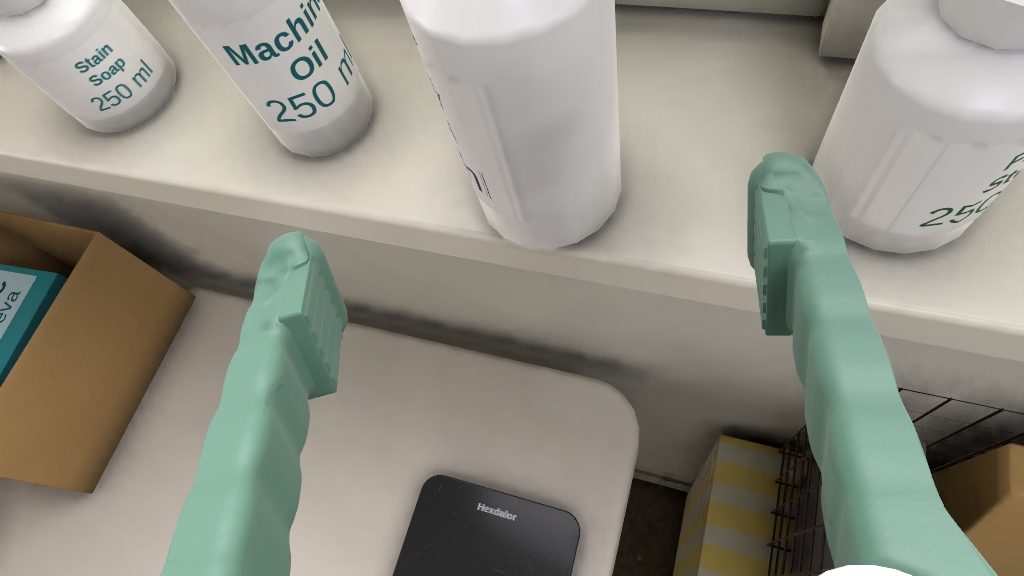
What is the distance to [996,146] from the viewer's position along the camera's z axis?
206mm

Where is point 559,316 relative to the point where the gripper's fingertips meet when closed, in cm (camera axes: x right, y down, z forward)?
(4.1, 4.0, 45.0)

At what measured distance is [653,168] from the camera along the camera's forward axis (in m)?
0.317

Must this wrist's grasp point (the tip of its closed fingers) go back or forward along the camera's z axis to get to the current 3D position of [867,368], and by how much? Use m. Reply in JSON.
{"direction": "back", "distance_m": 0.079}

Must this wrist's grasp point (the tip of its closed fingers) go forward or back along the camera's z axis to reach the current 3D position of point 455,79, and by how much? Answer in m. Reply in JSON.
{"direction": "forward", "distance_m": 0.034}

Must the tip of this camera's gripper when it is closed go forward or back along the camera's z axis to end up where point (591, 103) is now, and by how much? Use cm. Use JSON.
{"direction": "forward", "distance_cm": 5.1}

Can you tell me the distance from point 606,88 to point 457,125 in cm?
5.7

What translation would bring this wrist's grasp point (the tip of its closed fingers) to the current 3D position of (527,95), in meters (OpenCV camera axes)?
(-0.001, -0.053, 0.034)

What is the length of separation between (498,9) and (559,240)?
129mm

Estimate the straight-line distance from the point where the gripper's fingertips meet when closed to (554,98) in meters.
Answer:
0.065

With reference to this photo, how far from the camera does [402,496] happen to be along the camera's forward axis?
2.196 feet

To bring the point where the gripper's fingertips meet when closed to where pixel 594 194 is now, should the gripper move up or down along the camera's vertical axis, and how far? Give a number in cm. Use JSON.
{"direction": "up", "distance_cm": 2.9}

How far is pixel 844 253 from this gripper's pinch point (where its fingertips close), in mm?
79

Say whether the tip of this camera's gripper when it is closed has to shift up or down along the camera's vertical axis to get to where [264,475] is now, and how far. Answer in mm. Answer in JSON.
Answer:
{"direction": "down", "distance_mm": 45}

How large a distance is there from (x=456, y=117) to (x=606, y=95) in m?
0.056

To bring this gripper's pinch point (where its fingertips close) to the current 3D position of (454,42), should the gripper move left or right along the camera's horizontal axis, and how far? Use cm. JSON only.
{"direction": "left", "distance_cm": 2.4}

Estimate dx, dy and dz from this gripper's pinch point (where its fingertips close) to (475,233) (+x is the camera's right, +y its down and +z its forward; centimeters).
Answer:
(-2.5, -1.6, 14.3)

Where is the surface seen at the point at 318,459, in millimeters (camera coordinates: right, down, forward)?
(-217, 192, 704)

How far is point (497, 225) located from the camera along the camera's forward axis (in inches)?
11.94

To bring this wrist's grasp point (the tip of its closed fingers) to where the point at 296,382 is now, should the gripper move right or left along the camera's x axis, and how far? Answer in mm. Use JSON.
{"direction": "left", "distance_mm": 55}
